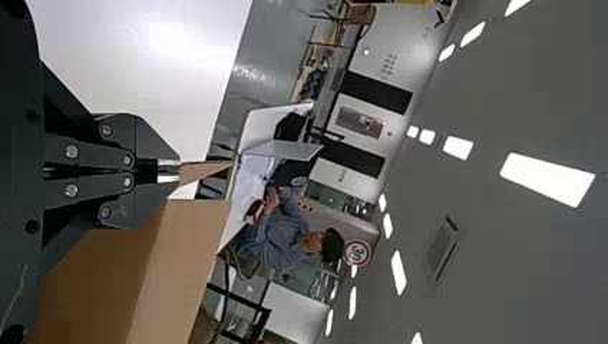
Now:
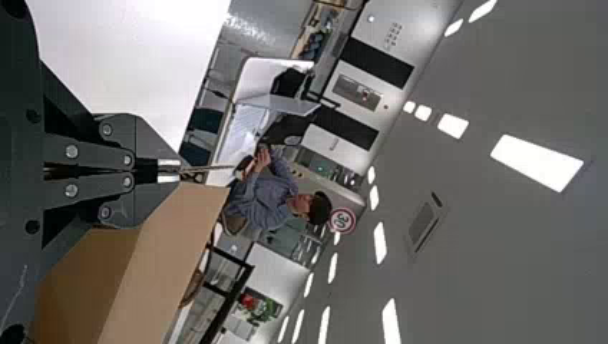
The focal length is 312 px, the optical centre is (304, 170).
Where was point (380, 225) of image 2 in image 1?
[397, 254]
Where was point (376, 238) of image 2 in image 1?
[394, 268]
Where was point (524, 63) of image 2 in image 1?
[519, 82]
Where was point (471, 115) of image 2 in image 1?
[474, 135]
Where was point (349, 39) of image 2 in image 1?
[346, 73]
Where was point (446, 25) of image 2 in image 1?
[439, 51]
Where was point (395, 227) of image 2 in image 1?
[412, 255]
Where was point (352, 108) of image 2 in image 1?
[356, 138]
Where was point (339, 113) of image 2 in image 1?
[344, 145]
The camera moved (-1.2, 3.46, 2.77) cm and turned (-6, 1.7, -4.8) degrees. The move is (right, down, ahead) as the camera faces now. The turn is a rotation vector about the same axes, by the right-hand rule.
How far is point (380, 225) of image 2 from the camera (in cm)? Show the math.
Same point in image 1: (397, 254)
Lens distortion: small
Without the rotation = (397, 254) rotated by (6, -1.7, 4.8) degrees = (379, 226)
Shift in x = 379 - 380 = -1 px, too small to triangulate
Depth by eye ≈ 619.9 cm
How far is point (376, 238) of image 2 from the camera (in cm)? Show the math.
Same point in image 1: (394, 268)
Lens distortion: small
Without the rotation = (394, 268) rotated by (6, -1.7, 4.8) degrees = (375, 239)
Shift in x = 375 - 376 = -1 px, too small to triangulate
Depth by eye ≈ 600.0 cm
